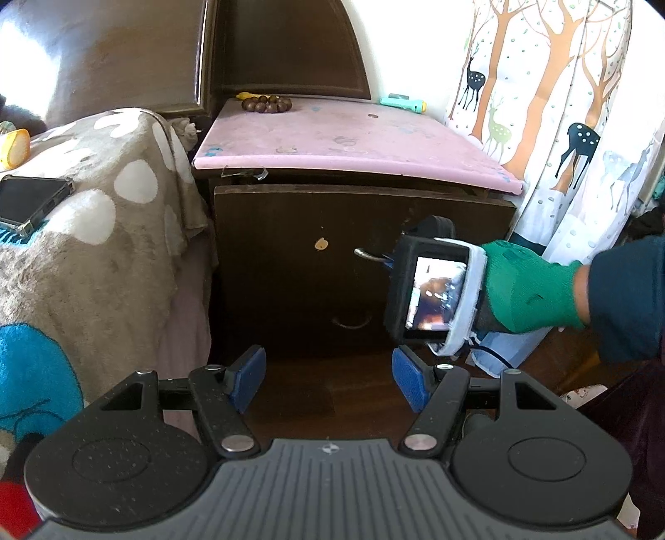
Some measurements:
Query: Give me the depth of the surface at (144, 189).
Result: About 29.7 cm.
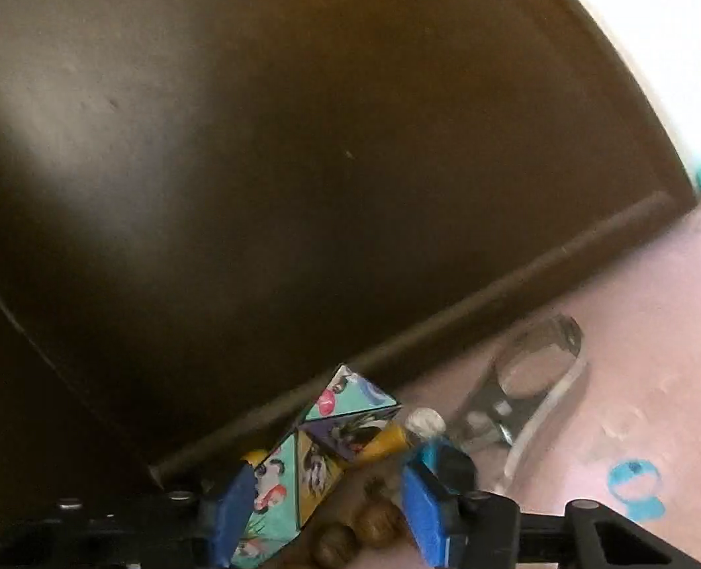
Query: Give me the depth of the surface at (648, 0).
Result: About 21.0 cm.
